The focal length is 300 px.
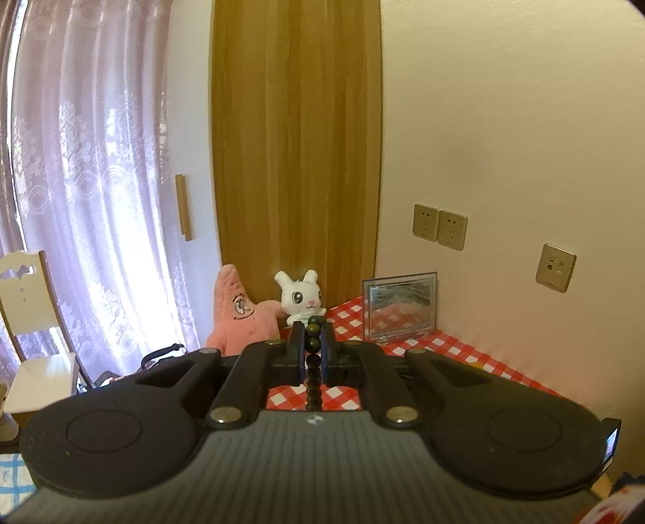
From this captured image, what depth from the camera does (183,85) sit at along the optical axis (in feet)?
2.704

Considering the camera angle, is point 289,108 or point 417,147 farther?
point 417,147

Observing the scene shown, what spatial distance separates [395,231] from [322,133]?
0.368 metres

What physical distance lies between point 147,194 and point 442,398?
149.3cm

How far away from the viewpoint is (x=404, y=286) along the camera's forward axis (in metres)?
0.744

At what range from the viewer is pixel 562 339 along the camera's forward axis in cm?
49.1

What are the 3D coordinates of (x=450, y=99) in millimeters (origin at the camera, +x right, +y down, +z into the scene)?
(338, -389, 627)

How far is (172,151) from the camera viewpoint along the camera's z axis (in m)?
1.082

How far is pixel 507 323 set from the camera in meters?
0.620

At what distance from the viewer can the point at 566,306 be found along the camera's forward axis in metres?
0.481

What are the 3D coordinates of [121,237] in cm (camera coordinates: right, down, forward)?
(-93.4, -8.5, 123.9)

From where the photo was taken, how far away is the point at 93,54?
0.845 m

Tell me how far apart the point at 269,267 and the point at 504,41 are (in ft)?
2.660

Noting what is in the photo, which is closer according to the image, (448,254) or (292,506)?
(292,506)

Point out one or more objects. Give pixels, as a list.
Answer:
- white chair (28, 323)

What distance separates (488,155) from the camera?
1.922 feet

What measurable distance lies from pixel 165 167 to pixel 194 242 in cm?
57.3

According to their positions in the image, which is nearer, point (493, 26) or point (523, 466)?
point (523, 466)
